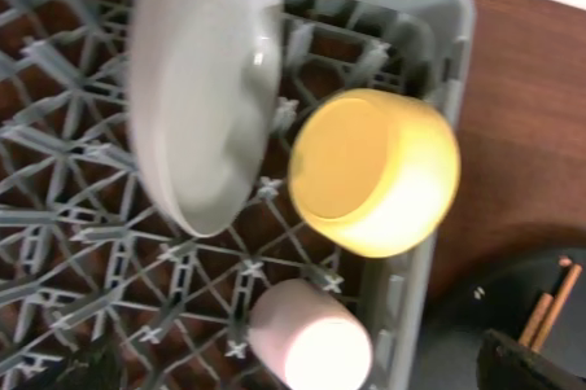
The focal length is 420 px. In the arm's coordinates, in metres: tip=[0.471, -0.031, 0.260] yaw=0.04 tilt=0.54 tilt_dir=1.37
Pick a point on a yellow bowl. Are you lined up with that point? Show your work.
Yellow bowl: pixel (374, 165)
Going straight down, the gripper lands at: (259, 268)
Offset right in the picture ≈ 0.064 m
Offset up in the picture ≈ 0.070 m
Picture right, in the arm's axes = (cos(yaw), sin(yaw)) = (cos(0.04), sin(0.04)) = (0.999, 0.040)
Picture up, in the arm's axes = (-sin(yaw), cos(yaw)) = (-0.040, 0.999)
Move = offset right × picture right + offset up × picture up = 0.064 × (0.999, 0.040) + 0.070 × (-0.040, 0.999) = (0.061, 0.072) m
New position = tip + move = (0.471, -0.031) + (0.061, 0.072) = (0.532, 0.041) m
Distance to move = √(0.061² + 0.072²) = 0.094 m
Lined up (within 0.02 m)? 0.094 ≥ 0.02, so no
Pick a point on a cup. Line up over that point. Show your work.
Cup: pixel (307, 334)
Going straight down, the gripper lands at: (259, 268)
Offset right in the picture ≈ 0.027 m
Offset up in the picture ≈ -0.033 m
Picture right, in the arm's axes = (cos(yaw), sin(yaw)) = (cos(0.04), sin(0.04)) = (0.999, 0.040)
Picture up, in the arm's axes = (-sin(yaw), cos(yaw)) = (-0.040, 0.999)
Move = offset right × picture right + offset up × picture up = 0.027 × (0.999, 0.040) + (-0.033) × (-0.040, 0.999) = (0.028, -0.032) m
New position = tip + move = (0.471, -0.031) + (0.028, -0.032) = (0.499, -0.063) m
Distance to move = √(0.028² + (-0.032)²) = 0.043 m
Lined up before moving (within 0.02 m)? 0.043 ≥ 0.02, so no
